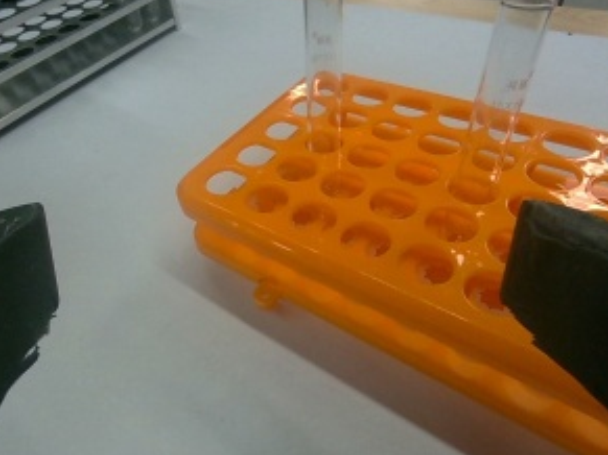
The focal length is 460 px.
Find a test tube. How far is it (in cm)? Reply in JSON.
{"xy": [525, 9], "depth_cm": 13.3}
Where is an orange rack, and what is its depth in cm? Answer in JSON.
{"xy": [337, 222], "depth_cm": 17.2}
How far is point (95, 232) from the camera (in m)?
0.260
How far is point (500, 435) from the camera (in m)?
0.158
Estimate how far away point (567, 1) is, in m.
1.283
